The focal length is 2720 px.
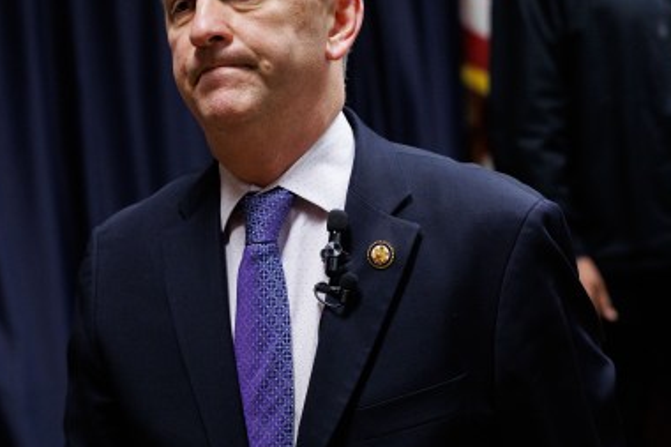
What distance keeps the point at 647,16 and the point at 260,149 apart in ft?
8.36

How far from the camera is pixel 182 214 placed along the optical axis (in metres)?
3.16

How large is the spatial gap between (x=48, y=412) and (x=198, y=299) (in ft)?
12.2

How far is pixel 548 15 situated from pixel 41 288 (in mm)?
1704

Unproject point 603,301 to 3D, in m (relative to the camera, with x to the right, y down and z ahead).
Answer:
(0.52, 0.15, 5.29)

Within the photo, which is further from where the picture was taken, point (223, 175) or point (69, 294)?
point (69, 294)

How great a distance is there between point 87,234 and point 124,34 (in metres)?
0.51

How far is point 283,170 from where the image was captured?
3.04 metres

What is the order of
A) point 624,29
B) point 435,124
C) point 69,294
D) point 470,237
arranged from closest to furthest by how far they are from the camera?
1. point 470,237
2. point 624,29
3. point 69,294
4. point 435,124

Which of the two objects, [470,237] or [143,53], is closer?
[470,237]

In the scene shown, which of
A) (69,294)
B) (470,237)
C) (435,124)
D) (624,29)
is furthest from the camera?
(435,124)

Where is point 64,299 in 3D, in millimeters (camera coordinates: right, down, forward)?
(-672, 188, 6733)

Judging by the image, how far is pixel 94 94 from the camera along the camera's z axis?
677cm

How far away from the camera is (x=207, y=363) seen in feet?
9.65

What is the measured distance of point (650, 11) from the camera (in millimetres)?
5416

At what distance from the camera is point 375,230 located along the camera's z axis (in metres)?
2.89

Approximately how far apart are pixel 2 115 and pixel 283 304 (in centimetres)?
365

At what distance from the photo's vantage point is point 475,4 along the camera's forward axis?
26.9 ft

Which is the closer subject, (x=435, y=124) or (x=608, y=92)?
(x=608, y=92)

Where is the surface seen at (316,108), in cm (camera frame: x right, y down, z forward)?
(-2, -13, 301)

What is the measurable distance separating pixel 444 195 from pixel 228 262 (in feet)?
0.99

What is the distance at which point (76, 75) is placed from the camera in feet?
22.0

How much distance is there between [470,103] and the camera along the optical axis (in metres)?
8.35
